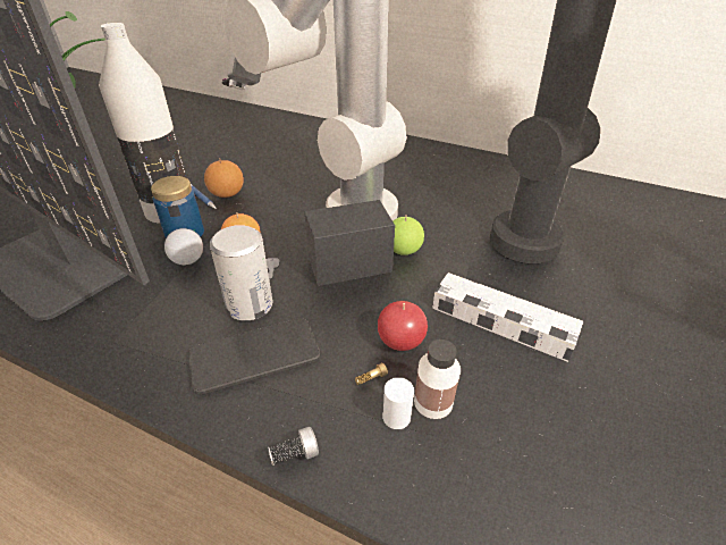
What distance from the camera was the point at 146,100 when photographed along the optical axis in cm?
70.7

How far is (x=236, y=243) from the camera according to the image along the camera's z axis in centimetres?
58.9

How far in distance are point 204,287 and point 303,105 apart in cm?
67.6

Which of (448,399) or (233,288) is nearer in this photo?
(448,399)

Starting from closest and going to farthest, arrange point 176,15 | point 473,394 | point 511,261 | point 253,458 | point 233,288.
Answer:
point 253,458 → point 473,394 → point 233,288 → point 511,261 → point 176,15

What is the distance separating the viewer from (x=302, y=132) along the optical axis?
3.710 feet

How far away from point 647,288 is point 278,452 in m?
0.590

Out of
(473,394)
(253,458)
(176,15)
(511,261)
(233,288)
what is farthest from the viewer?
(176,15)

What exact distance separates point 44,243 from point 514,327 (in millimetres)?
752

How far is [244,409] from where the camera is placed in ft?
1.798

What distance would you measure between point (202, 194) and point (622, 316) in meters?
0.742

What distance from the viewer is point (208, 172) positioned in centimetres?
86.4

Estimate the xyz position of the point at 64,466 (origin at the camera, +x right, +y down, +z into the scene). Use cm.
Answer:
(-76.7, 49.6, 119.9)

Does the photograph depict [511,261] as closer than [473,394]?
No

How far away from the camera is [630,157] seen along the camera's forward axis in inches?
37.05

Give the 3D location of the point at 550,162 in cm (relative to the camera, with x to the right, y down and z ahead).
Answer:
(25.7, -15.0, 63.8)

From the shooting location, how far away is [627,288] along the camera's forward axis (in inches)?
27.98

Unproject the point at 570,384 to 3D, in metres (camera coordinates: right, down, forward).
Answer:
(0.256, 0.138, 0.577)

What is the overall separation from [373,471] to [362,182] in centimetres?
44.9

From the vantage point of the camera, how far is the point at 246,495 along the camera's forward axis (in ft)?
3.757

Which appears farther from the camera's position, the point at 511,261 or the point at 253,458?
the point at 511,261

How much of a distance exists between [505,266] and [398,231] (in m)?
0.182

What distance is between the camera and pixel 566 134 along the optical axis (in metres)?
0.623
